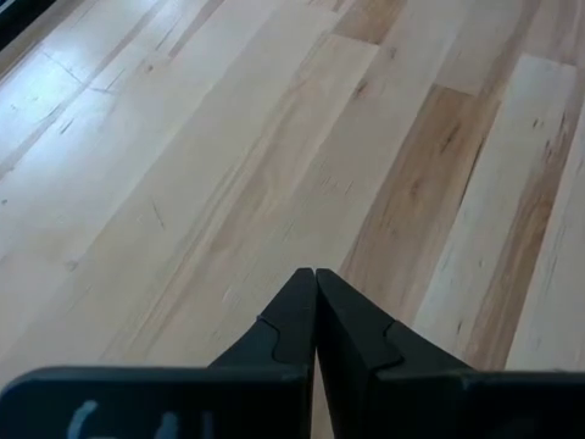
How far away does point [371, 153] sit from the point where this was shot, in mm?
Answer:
That's 241 mm.
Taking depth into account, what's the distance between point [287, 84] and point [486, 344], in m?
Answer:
Close to 0.197 m.
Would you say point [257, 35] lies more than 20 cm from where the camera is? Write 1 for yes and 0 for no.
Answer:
1
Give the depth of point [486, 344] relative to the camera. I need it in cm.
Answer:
It's about 18.8 cm away.
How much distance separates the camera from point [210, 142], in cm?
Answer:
About 25.3 cm.
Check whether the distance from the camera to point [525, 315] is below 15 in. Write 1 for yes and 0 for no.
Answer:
1
